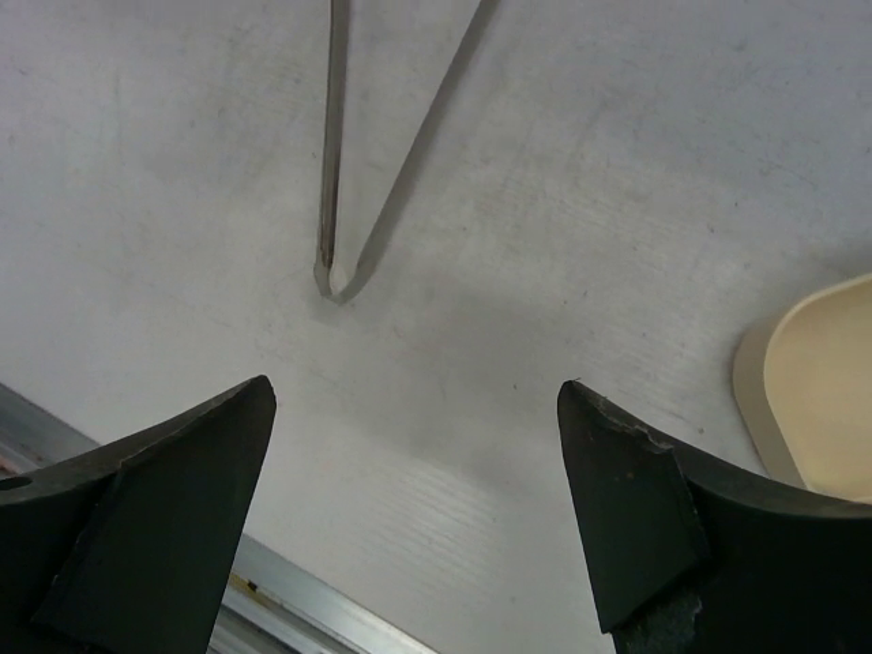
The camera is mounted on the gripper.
### So is the metal rail at pixel (288,605) left of the fingers, or right of them? Return JSON.
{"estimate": "left"}

